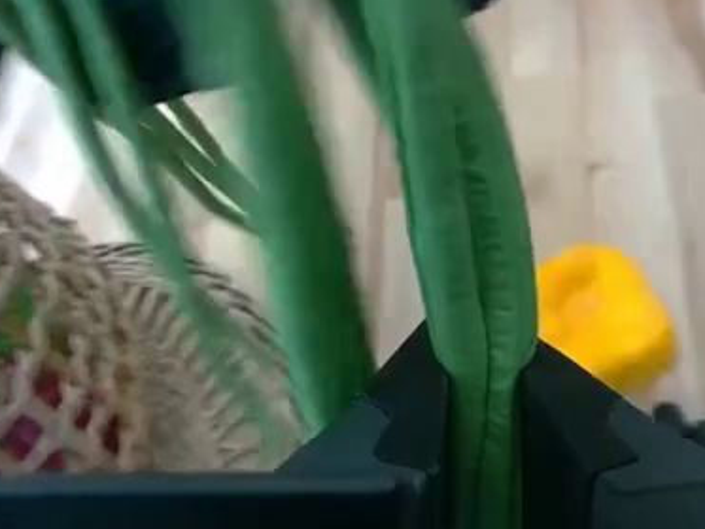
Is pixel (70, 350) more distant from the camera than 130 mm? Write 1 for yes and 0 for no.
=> 1
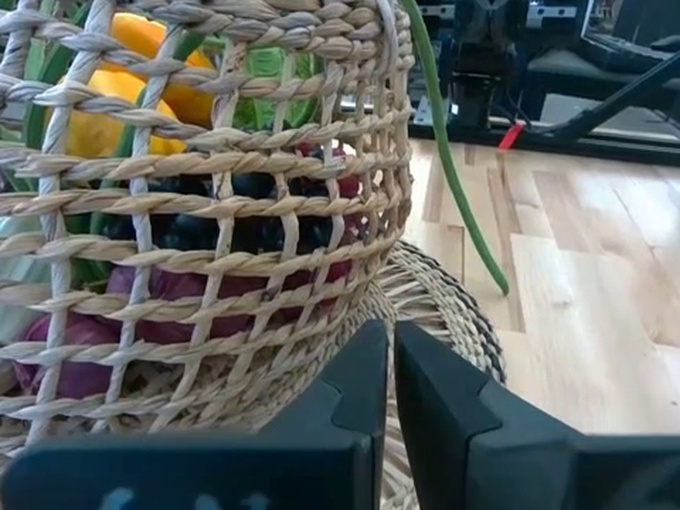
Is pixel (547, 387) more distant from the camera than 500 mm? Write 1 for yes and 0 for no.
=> 0
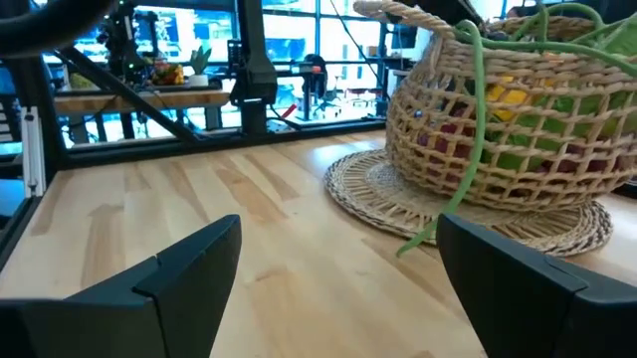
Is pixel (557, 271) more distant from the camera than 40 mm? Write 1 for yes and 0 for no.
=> 1
